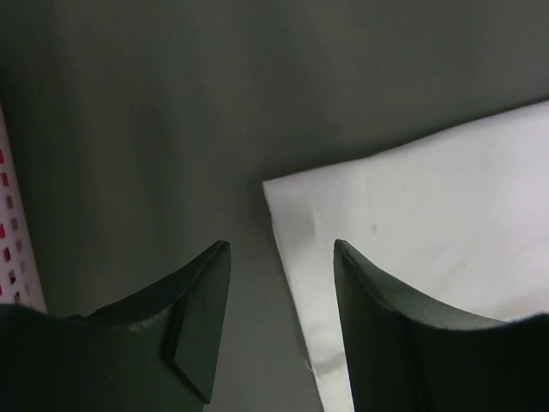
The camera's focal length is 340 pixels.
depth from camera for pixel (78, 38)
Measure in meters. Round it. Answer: 0.16
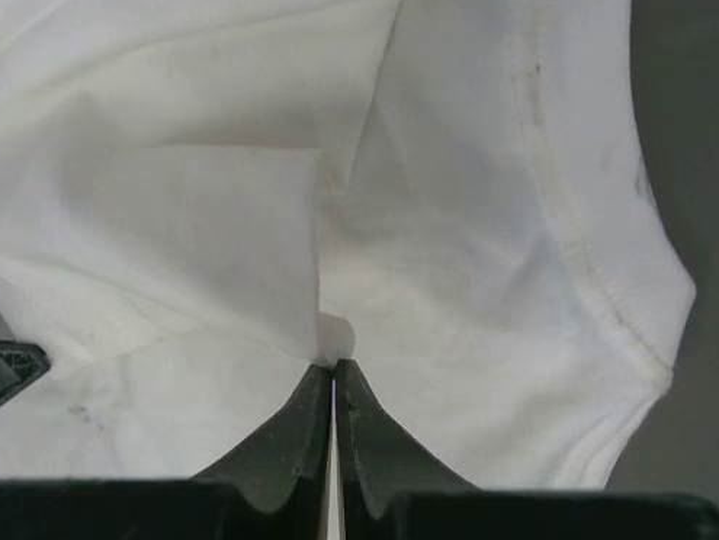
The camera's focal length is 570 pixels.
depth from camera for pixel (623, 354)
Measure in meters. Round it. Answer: 0.17
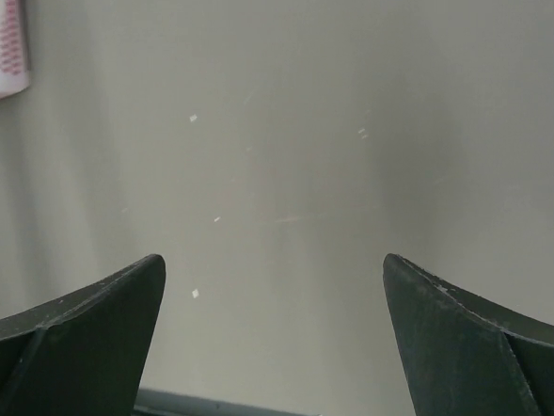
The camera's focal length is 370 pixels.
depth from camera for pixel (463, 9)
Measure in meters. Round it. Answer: 0.24
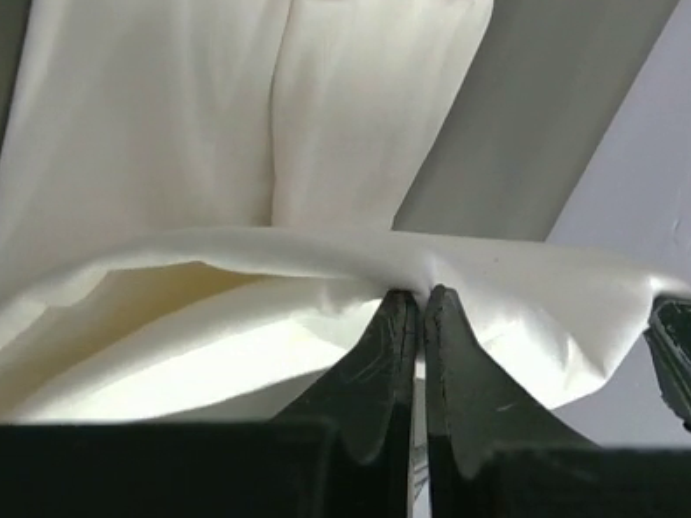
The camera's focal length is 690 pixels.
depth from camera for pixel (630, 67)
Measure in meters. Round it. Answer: 0.68
